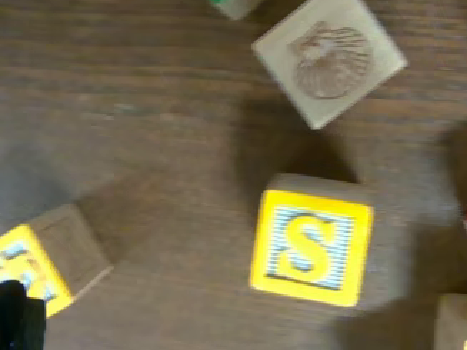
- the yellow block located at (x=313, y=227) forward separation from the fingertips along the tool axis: 0.039m
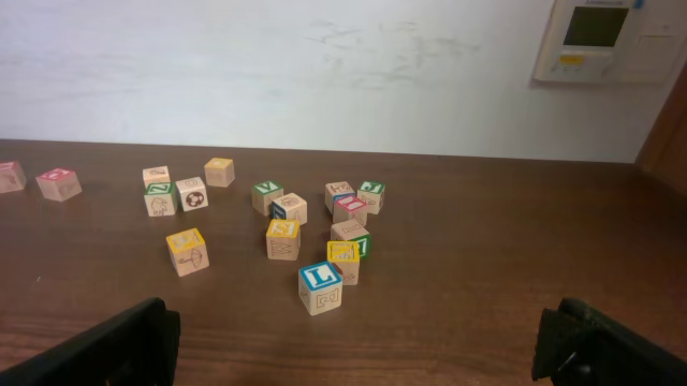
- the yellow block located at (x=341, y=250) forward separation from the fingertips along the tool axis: 0.212m
